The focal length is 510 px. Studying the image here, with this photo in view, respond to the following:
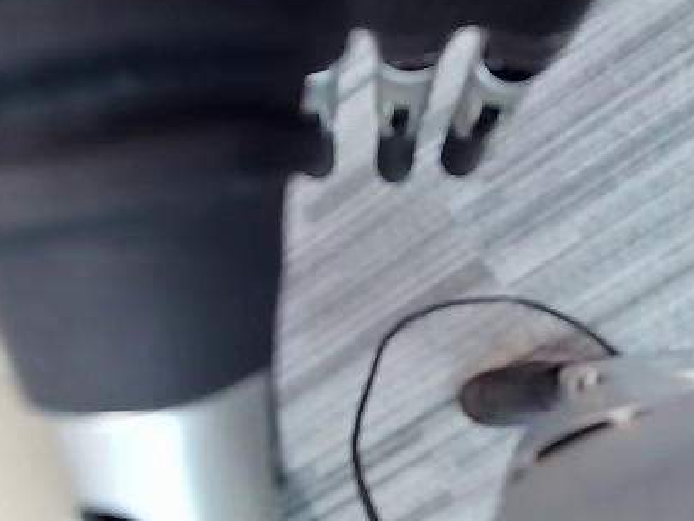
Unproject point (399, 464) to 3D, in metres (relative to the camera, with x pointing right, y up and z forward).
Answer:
(0.063, -0.248, 0.609)

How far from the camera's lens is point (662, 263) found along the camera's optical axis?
1.883 ft

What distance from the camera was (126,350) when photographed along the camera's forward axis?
0.218 ft

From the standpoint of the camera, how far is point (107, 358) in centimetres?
6.8

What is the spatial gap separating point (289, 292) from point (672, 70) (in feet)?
1.76

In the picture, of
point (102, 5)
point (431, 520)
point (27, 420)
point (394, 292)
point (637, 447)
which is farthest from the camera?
point (394, 292)

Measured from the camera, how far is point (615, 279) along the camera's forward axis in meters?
0.58

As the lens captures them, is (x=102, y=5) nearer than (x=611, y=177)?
Yes

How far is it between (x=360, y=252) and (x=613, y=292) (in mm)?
305

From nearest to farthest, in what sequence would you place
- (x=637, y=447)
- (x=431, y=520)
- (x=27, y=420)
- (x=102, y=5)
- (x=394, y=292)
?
1. (x=102, y=5)
2. (x=637, y=447)
3. (x=27, y=420)
4. (x=431, y=520)
5. (x=394, y=292)

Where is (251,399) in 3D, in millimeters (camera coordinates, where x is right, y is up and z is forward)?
(-16, -23, 83)

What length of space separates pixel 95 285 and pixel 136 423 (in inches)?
1.01

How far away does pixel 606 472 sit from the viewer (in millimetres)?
164

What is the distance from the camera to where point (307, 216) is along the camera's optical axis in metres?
0.73

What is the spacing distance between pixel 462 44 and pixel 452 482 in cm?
56.9

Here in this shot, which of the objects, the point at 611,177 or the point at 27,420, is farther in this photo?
the point at 611,177

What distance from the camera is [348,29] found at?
6.8 centimetres

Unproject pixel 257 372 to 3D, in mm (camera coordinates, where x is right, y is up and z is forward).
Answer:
(-15, -18, 82)

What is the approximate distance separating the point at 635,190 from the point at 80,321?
654mm

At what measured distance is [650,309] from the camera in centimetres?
56.6

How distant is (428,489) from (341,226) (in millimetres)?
356

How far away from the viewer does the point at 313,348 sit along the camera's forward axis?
682 millimetres
